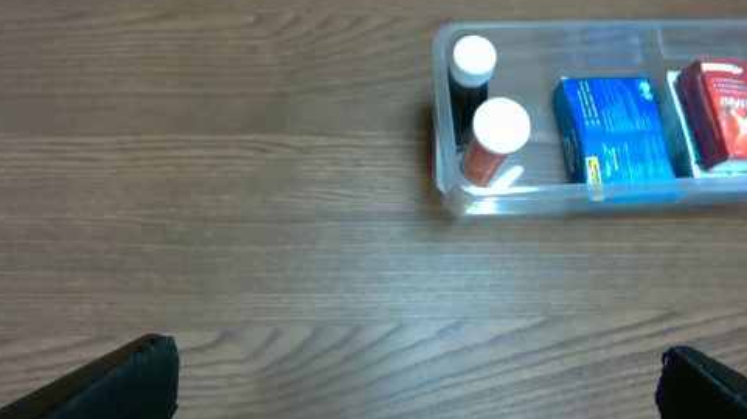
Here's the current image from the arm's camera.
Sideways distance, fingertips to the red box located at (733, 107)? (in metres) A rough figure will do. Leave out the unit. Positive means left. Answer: -0.25
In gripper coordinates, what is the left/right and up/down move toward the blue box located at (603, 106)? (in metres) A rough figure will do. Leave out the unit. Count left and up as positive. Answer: [-0.16, -0.05]
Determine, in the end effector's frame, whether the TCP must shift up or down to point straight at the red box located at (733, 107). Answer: down
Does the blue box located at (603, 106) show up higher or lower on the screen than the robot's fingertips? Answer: higher
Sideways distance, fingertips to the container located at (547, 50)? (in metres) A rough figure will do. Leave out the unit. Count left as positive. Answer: -0.10
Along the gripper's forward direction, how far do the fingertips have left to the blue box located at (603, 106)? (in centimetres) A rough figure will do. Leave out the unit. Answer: 34
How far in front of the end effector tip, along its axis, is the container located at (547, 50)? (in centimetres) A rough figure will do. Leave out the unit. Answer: 33
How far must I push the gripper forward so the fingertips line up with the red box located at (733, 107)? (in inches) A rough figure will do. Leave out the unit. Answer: 12
